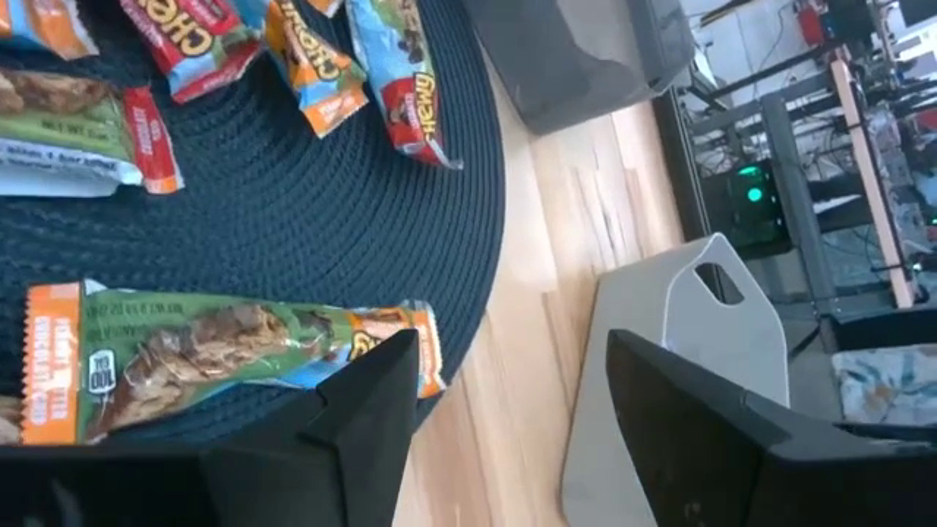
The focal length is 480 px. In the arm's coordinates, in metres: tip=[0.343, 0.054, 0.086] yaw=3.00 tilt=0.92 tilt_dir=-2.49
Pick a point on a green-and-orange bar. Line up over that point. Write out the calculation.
Green-and-orange bar: pixel (205, 359)
Going straight down, the gripper lands at: (310, 361)
Offset right in the picture ≈ -0.043 m
Offset up in the picture ≈ -0.001 m
Picture right, in the arm's axes = (cos(yaw), sin(yaw)) = (cos(3.00), sin(3.00)) = (-0.990, 0.141)
Picture up, in the arm's axes = (-sin(yaw), cos(yaw)) = (-0.141, -0.990)
Move = offset right × picture right + offset up × picture up = -0.043 × (-0.990, 0.141) + (-0.001) × (-0.141, -0.990) = (0.043, -0.005) m
Goal = tip + move = (0.343, 0.054) + (0.043, -0.005) = (0.386, 0.049) m
Length of the move = √(0.043² + (-0.005)²) = 0.043 m
Already lined up (within 0.02 m)? 0.043 ≥ 0.02, so no
